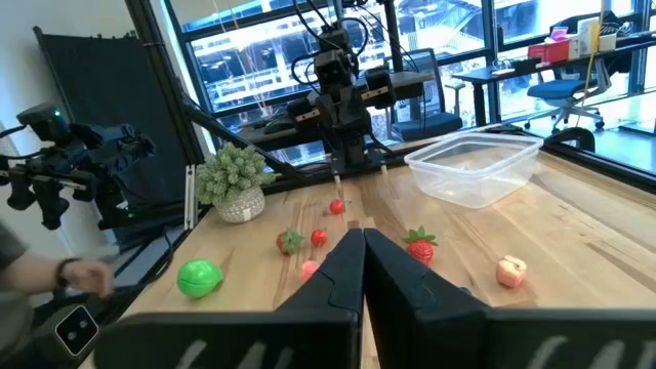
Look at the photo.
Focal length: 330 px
fingertips to the strawberry seen at (x=422, y=245) under 74 centimeters?
A) No
B) Yes
=> B
